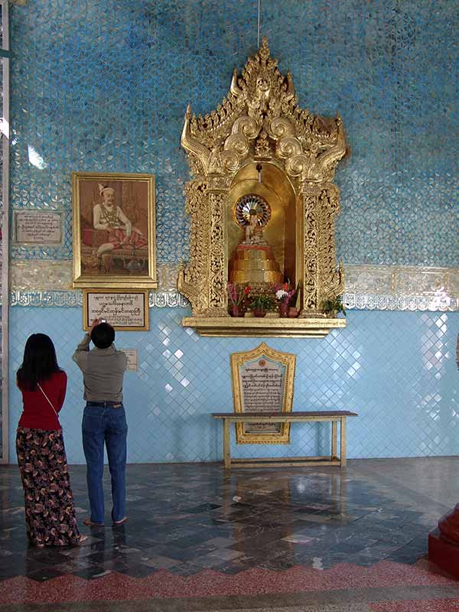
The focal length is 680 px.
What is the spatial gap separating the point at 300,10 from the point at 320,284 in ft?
12.1

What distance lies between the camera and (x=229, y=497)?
6.70m

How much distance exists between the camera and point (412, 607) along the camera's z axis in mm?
3938

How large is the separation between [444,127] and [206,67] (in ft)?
11.0

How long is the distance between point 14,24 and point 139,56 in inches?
63.0

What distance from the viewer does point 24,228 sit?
8.48 m

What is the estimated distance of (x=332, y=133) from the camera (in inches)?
349

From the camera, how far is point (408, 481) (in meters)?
7.53

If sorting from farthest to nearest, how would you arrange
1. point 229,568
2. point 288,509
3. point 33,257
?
point 33,257 > point 288,509 > point 229,568

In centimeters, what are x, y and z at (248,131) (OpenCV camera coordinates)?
(24, -225, 873)

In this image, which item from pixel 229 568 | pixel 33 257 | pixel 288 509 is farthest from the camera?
pixel 33 257

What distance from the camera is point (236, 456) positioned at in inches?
342

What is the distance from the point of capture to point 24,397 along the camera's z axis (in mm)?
5125

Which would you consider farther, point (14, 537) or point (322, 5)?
point (322, 5)

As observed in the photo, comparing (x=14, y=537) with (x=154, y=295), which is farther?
(x=154, y=295)

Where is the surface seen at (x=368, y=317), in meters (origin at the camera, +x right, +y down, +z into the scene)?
(1.86, 0.16, 9.09)

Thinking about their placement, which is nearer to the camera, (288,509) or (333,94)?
(288,509)

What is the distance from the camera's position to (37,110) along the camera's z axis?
8.54m

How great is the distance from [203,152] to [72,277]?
7.53 ft

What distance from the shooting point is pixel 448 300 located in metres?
9.28

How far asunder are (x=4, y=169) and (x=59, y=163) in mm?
671

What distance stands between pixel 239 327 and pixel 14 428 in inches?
120

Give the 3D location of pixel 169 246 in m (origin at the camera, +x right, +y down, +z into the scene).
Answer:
(-0.78, -0.77, 8.76)
